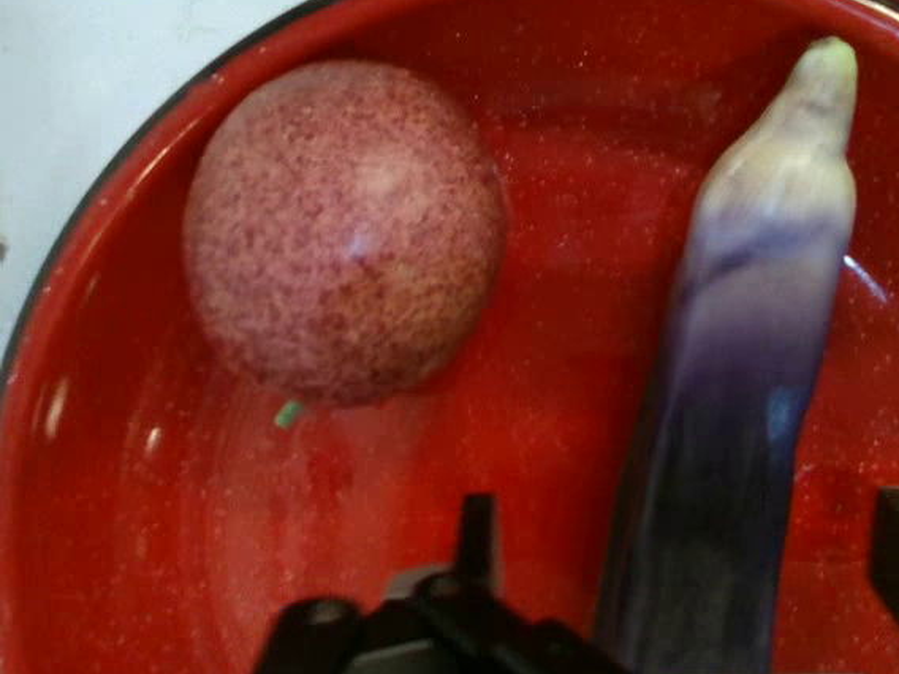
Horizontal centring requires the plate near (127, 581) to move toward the right.
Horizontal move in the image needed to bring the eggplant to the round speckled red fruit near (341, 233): left.
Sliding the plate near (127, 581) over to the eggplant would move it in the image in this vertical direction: up.
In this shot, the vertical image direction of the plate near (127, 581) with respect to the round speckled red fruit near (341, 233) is down.
